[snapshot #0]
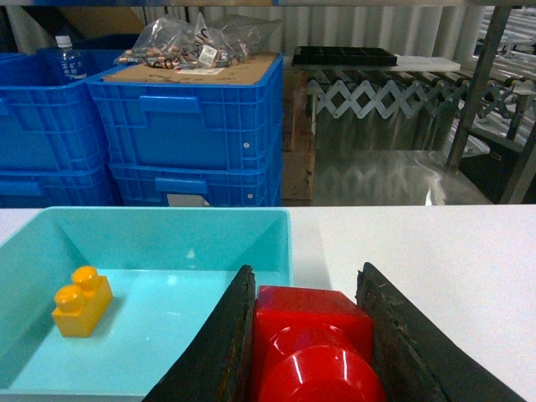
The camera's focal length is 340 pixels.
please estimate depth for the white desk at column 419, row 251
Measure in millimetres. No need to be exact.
525 millimeters
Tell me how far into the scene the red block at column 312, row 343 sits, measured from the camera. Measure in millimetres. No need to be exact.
74 millimeters
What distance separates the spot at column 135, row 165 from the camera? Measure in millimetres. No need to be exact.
660 millimeters
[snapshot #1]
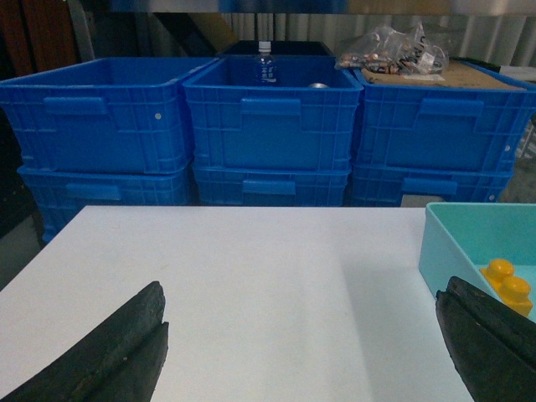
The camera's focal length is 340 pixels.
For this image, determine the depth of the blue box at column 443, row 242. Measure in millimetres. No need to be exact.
394 millimeters
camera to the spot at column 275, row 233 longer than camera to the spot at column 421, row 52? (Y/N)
N
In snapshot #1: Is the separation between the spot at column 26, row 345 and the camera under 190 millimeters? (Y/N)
N
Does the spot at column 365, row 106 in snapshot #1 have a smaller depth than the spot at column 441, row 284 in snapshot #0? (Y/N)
N
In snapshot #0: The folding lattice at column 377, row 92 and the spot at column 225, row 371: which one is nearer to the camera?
the spot at column 225, row 371
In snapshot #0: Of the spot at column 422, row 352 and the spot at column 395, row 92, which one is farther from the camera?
the spot at column 395, row 92
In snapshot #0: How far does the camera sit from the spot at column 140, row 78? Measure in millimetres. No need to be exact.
657 millimeters
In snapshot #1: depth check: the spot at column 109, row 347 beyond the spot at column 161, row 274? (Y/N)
N
